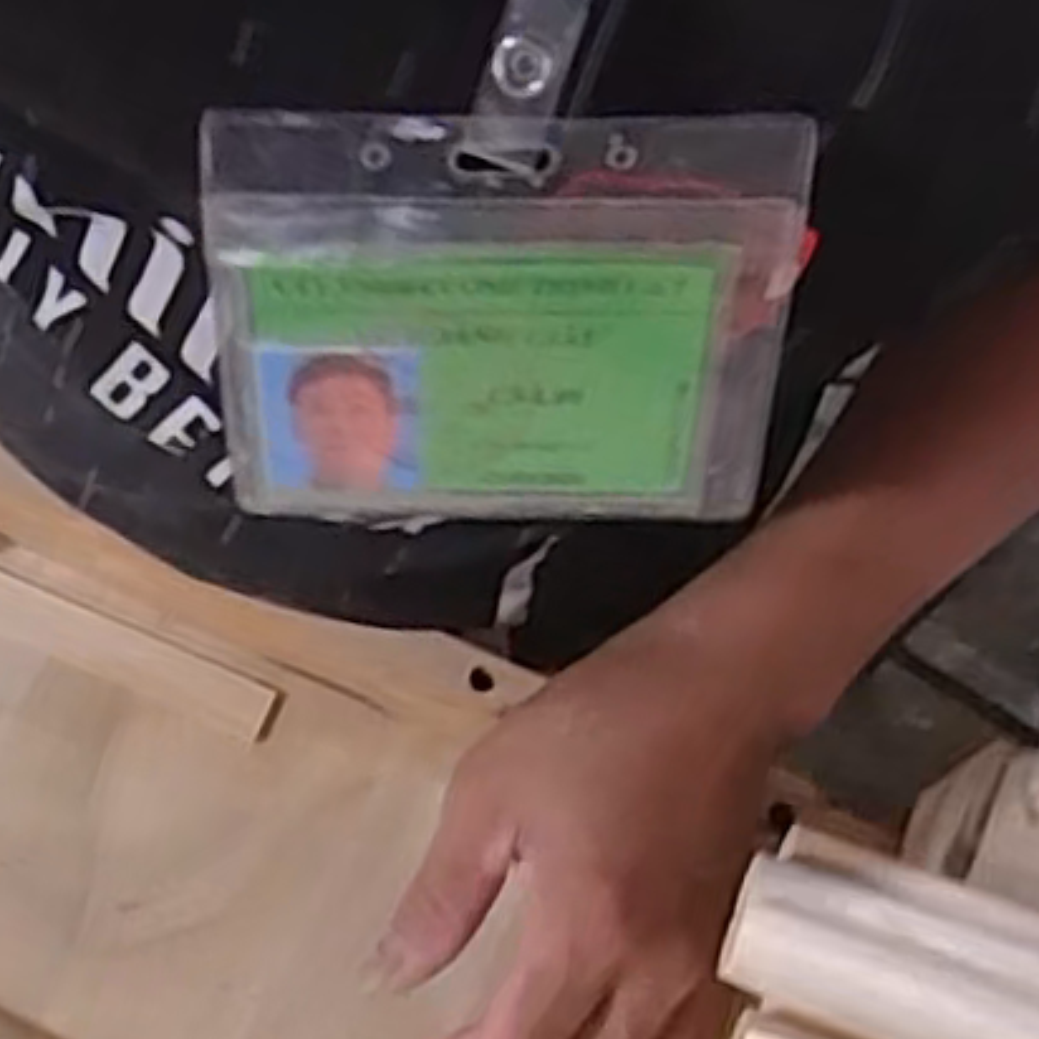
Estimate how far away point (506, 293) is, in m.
0.261
